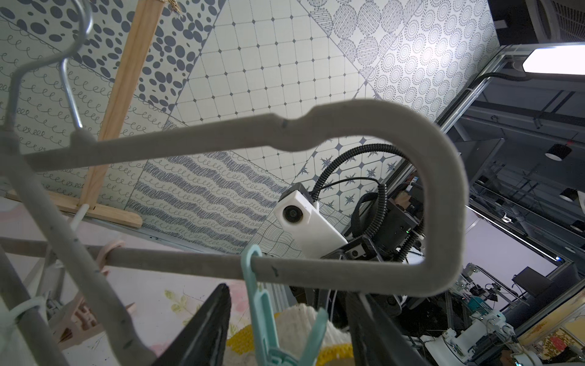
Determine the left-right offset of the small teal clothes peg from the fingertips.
0.9 centimetres to the left
